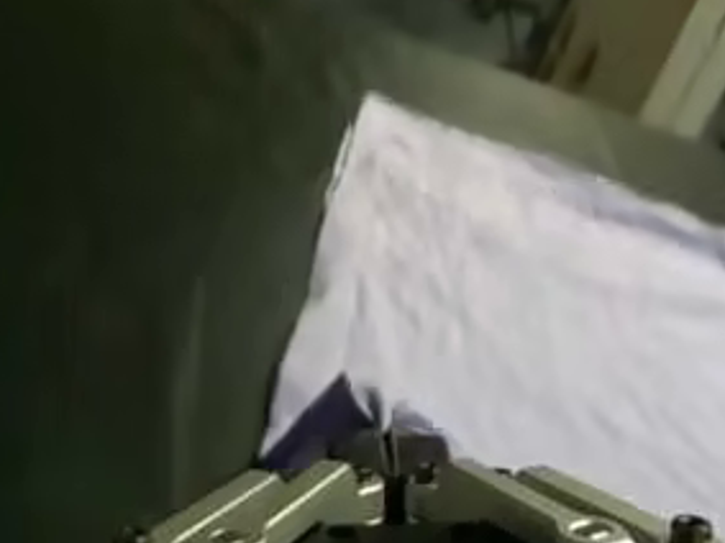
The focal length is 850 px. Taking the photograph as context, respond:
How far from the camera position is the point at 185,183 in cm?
42.0

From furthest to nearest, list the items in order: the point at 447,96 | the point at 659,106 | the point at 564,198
the point at 659,106
the point at 447,96
the point at 564,198

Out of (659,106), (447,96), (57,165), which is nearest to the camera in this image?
(57,165)

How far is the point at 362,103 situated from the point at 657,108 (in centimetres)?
98.3

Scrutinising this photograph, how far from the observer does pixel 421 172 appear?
0.500 m

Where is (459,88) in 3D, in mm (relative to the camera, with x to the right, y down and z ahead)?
(72, -136, 622)

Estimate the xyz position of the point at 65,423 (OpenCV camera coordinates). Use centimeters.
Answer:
(-10.1, 5.1, 28.5)

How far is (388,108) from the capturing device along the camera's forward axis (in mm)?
558

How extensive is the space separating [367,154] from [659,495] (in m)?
0.250

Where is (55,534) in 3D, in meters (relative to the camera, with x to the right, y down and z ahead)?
(-0.093, 0.079, 0.253)

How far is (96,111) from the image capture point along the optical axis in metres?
0.445

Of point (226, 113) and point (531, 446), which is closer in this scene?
point (531, 446)

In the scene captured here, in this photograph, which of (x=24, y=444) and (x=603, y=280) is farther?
(x=603, y=280)

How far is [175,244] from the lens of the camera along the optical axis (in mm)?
379

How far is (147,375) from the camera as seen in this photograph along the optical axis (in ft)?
1.029

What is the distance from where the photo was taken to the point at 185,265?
370 millimetres

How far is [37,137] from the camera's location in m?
0.409

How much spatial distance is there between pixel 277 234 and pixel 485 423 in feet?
0.449

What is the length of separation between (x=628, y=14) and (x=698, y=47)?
0.291 m

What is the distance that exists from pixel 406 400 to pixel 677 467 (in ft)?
0.407

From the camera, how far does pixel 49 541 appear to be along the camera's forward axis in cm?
25.1

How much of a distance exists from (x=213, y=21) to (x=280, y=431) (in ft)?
1.190
